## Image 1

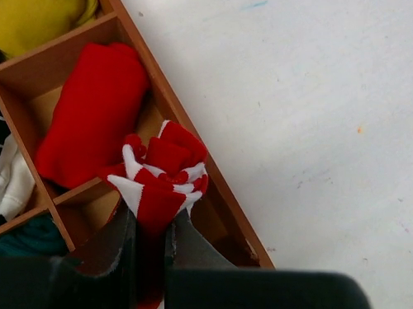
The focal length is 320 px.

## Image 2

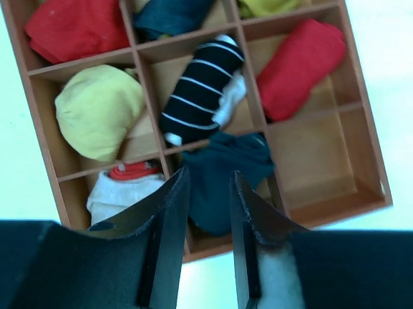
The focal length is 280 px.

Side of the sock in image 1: left.
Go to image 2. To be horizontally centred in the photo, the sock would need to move left.
